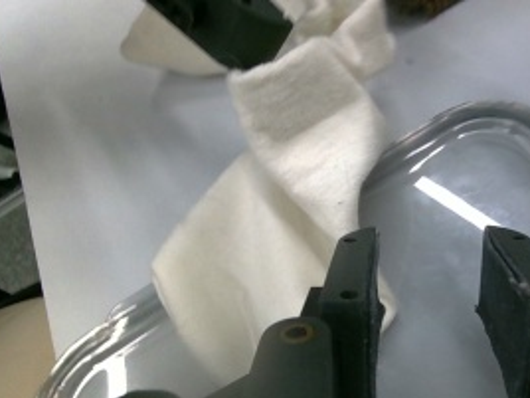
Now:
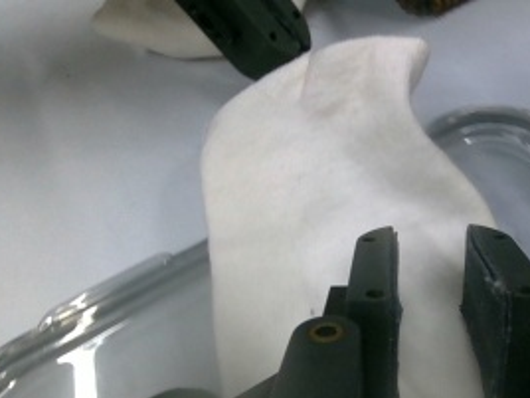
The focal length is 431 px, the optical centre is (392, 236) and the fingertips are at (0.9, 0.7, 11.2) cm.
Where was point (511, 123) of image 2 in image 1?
[501, 117]
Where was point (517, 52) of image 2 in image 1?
[504, 48]
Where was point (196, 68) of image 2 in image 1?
[212, 85]
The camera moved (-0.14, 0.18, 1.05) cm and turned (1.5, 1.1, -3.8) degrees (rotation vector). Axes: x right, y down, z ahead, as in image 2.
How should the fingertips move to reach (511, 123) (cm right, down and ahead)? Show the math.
Match in image 1: (501, 117)
Lens distortion: small, but the shift is too small to rely on once the turn is undone
Depth by eye ≈ 14.2 cm
Right of the camera = (x − centre x) × depth / focal length = (511 − 392) × 14.2 / 431 = 3.9 cm
Down from the camera = (y − centre y) × depth / focal length = (123 − 236) × 14.2 / 431 = -3.7 cm
Offset = (right, down, depth) − fingertips = (3.9, -3.7, 14.2) − (0.9, 0.7, 11.2) = (3.0, -4.4, 3.0) cm
Between the fingers? no
